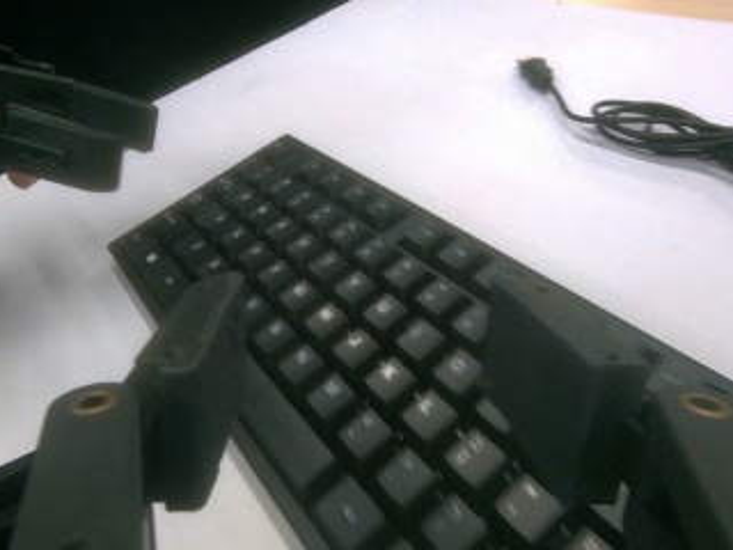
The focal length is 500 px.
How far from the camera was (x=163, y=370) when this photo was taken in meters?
0.066

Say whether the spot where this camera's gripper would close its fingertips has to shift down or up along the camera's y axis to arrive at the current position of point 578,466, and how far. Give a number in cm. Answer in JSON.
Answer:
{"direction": "down", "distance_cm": 2.2}

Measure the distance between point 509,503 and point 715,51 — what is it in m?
0.330

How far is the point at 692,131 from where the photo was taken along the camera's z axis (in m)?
0.259

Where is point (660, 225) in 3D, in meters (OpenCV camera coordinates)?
(0.131, -0.022, 0.235)

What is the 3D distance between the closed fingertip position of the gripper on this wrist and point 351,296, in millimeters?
90

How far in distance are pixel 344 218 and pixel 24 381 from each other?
0.174m

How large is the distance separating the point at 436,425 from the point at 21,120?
0.182 m

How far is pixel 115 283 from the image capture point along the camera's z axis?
10.38 inches

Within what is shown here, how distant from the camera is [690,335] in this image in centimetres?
19.5

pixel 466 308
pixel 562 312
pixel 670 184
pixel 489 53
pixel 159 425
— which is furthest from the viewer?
pixel 489 53

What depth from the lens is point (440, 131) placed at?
318mm

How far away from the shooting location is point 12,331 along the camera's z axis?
0.250m

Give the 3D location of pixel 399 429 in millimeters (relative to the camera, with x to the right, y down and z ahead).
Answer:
(10, 51, 165)

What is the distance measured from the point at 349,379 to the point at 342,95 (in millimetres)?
260

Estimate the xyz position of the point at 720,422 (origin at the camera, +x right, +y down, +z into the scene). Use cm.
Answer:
(4.4, 1.9, 6.7)

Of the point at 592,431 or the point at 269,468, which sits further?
the point at 269,468

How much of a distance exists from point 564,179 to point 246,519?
0.718ft

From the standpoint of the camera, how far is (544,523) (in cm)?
13.7

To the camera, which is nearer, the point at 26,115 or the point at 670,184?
the point at 26,115

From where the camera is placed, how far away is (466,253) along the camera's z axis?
0.208 metres

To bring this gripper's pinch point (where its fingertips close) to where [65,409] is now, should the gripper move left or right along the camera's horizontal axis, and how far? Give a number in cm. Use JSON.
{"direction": "left", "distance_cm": 3.7}

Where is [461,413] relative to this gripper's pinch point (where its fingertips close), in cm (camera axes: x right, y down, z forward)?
(3.2, 3.9, 5.3)

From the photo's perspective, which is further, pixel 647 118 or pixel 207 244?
pixel 647 118

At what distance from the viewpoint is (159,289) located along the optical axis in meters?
0.229

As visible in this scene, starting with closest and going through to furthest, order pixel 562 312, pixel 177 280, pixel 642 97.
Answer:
pixel 562 312
pixel 177 280
pixel 642 97

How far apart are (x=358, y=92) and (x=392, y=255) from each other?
20.2 cm
